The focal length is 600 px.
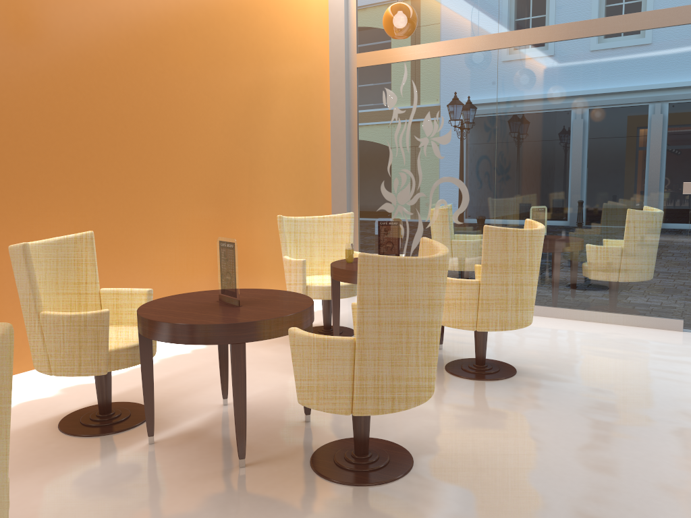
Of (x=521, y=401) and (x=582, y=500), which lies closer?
(x=582, y=500)

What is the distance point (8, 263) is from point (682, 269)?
5.06 m

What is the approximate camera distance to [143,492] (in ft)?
8.24

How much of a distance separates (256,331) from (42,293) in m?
1.40

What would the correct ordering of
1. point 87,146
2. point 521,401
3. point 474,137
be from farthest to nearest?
point 474,137 > point 87,146 > point 521,401

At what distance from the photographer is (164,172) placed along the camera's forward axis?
15.4ft

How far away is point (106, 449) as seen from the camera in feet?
9.60

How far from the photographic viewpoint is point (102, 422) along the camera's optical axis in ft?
10.5

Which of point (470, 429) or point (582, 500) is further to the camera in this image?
point (470, 429)

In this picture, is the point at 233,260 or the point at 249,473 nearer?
the point at 249,473

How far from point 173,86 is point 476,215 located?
3.04m

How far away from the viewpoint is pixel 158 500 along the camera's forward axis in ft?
8.03

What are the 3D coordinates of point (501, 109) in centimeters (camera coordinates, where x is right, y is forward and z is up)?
(147, 564, 141)

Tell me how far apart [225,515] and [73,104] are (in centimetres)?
297

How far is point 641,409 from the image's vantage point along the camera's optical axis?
3357mm

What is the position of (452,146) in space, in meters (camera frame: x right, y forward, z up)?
(1.06, 5.94, 1.12)

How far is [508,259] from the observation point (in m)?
3.62

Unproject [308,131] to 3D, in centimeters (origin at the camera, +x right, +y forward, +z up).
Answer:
(-39, 624, 133)

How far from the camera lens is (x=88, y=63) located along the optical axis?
4.08 metres

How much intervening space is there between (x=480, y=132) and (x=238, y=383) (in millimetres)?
4000

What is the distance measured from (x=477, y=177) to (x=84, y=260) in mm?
3752

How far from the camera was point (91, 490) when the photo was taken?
2.54 meters

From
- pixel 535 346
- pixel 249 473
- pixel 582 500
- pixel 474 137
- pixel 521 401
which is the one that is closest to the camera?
pixel 582 500
